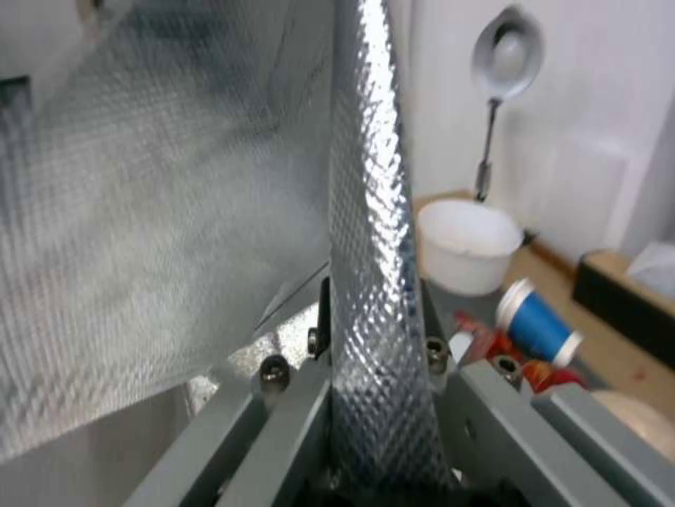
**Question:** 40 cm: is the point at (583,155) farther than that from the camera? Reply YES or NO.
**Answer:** YES

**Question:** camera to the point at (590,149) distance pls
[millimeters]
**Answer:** 730 mm

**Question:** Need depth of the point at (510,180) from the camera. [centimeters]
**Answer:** 99.4 cm

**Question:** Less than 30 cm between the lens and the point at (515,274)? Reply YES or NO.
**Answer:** NO

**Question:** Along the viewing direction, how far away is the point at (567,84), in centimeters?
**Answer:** 80.2 cm

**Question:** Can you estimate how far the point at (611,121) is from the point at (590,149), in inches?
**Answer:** 2.3 in

